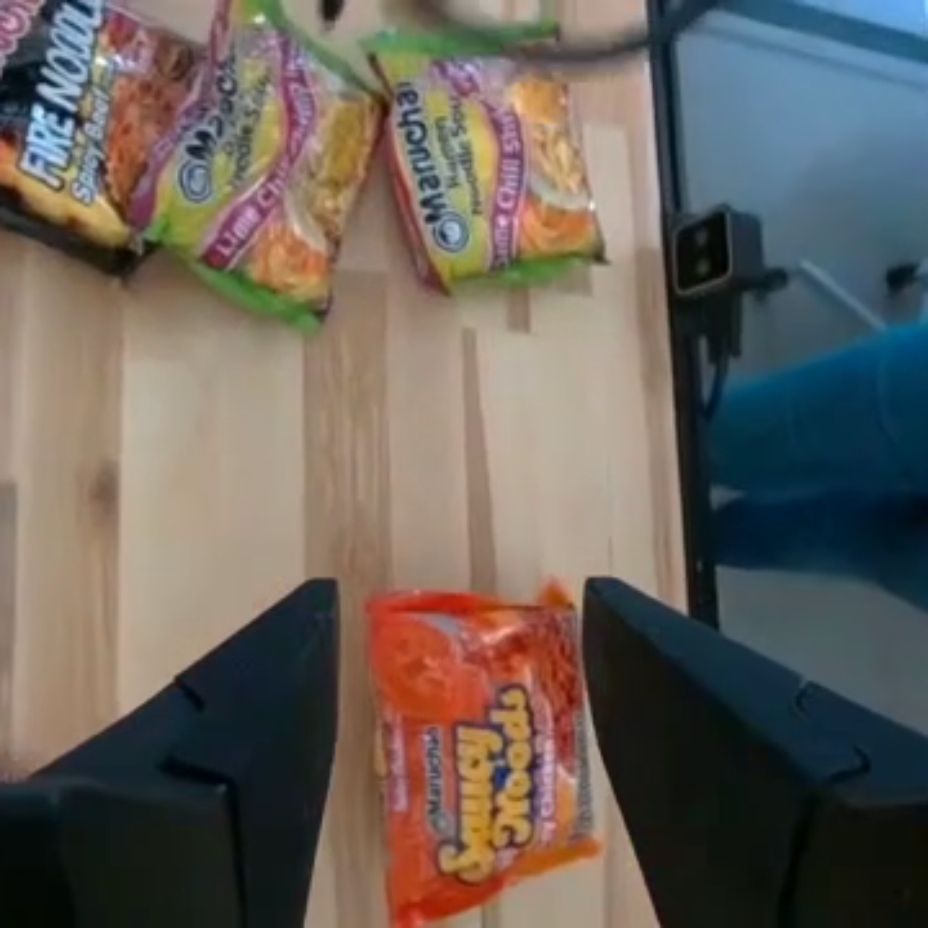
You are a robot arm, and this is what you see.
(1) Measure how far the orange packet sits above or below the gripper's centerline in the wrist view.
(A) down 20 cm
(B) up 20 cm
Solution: (A)
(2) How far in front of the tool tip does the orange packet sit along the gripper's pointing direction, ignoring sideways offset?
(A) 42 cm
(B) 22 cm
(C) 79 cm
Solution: (B)
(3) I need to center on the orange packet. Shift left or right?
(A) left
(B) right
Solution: (B)
